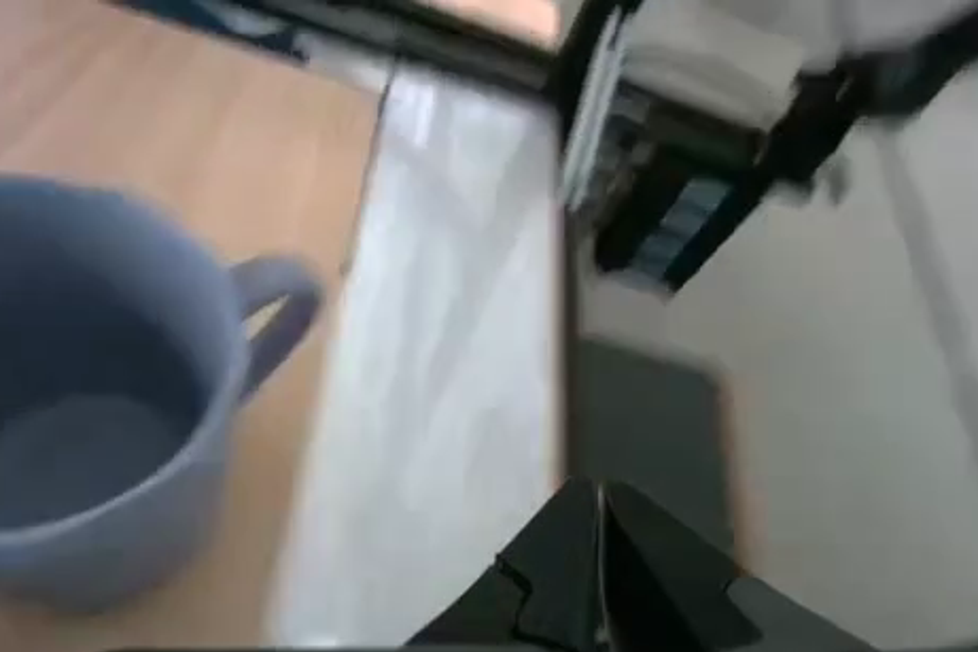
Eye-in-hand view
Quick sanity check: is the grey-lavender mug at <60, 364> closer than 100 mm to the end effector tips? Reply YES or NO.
NO
